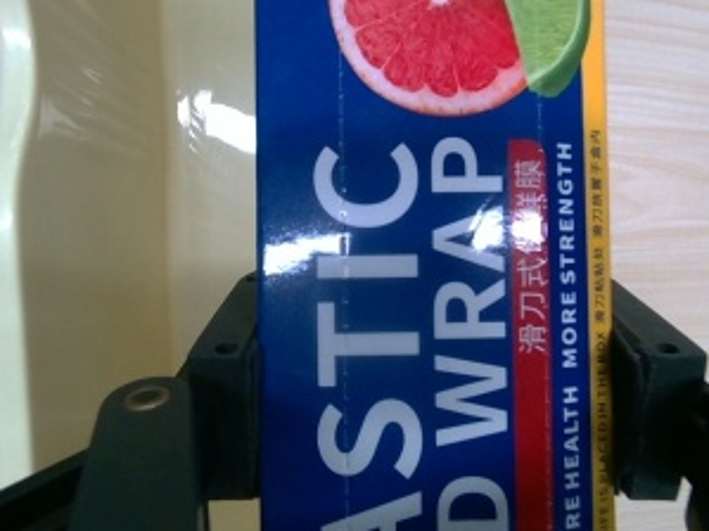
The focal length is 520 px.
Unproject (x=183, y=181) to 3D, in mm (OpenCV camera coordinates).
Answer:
(-94, -46, 288)

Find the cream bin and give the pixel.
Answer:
[91, 224]

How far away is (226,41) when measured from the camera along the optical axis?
0.936 ft

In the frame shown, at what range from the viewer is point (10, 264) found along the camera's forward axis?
0.450 ft

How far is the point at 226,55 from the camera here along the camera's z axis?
0.939 ft

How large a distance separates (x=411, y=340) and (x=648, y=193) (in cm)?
32.2

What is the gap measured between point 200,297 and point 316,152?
0.768ft

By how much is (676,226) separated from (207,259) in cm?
30.5

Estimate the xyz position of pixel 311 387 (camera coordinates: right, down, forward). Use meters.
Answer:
(-0.006, 0.018, 0.077)

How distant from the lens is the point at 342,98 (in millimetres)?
79

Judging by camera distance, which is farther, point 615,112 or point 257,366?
point 615,112

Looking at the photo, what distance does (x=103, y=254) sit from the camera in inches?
7.80

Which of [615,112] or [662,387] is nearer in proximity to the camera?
[662,387]

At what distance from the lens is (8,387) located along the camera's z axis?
139mm

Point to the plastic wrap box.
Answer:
(425, 280)

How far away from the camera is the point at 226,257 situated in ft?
0.972

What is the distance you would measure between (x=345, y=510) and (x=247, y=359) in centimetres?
2.7

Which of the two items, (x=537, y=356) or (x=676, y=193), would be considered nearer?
(x=537, y=356)

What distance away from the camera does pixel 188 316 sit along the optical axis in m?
0.293
